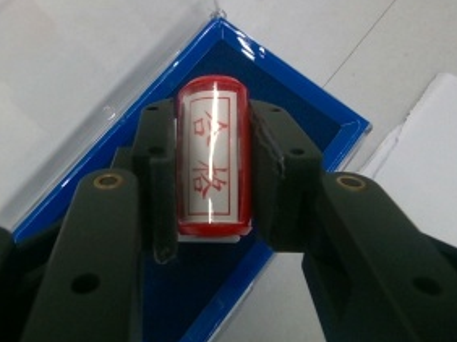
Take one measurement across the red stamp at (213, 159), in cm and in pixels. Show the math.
Physical size: about 4.8 cm
Edge pixels: (213, 75), (213, 239)
Apparent size = 239 - 75 = 164 px
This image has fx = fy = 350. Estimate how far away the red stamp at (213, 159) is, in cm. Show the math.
Distance from the camera = focal length * physical size / apparent size = 350 * 4.8 / 164 = 10.2 cm
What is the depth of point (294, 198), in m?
0.09
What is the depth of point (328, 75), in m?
0.17
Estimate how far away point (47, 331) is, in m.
0.05
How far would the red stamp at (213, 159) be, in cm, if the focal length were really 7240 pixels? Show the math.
Distance from the camera = focal length * physical size / apparent size = 7240 * 4.8 / 164 = 211.9 cm
